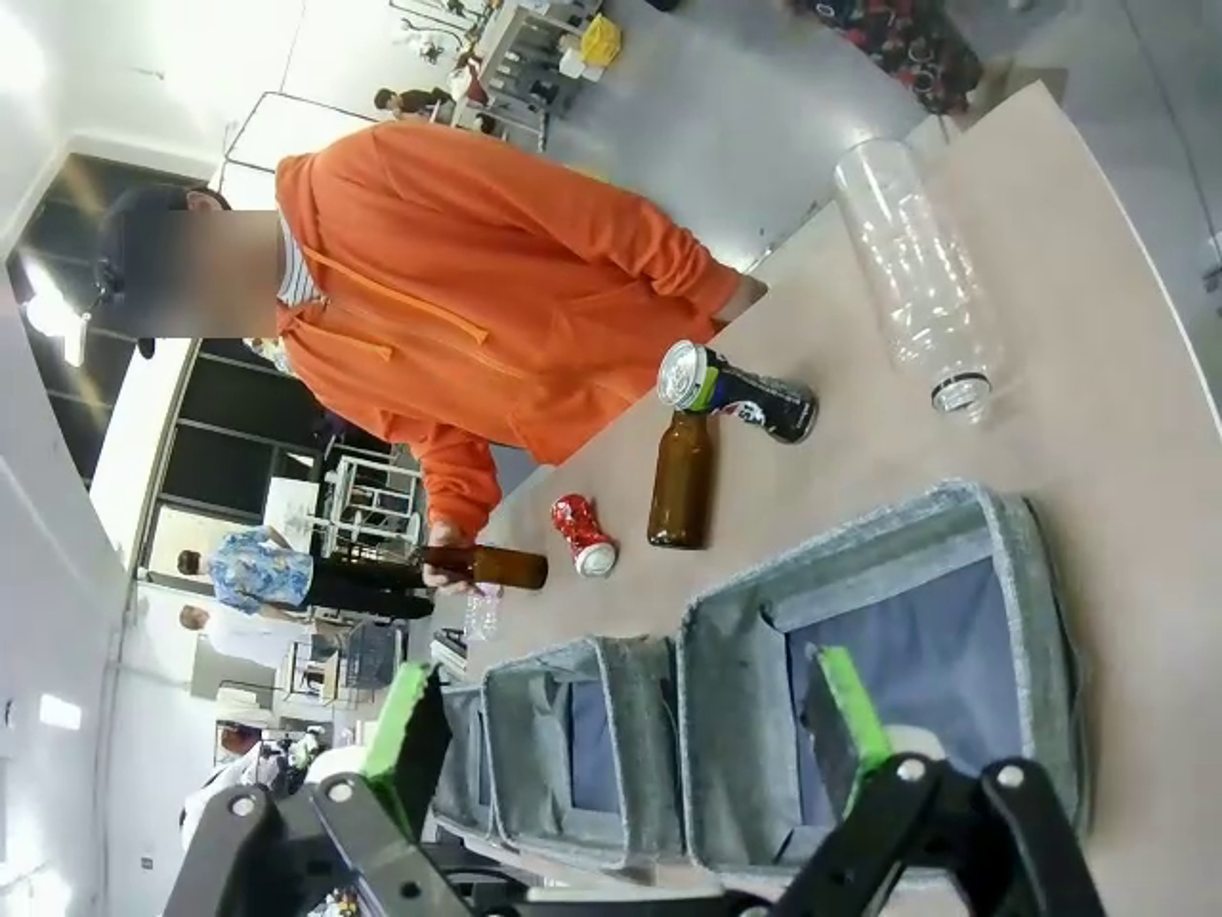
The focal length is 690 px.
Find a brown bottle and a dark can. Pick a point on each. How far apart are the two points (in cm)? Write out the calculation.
Brown bottle: pixel (684, 449), depth ≈ 67.5 cm
Dark can: pixel (697, 381), depth ≈ 51.9 cm
Gap across the image ≈ 4.7 cm
Depth gap = 67.5 − 51.9 = 15.6 cm
Total distance = √(gap across the image² + depth gap²) = √(4.7² + 15.6²) = 16.3 cm
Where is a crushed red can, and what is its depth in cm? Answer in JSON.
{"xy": [575, 520], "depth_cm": 86.2}
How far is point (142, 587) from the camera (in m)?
5.03
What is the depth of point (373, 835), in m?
0.09
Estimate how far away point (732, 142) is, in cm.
254.9
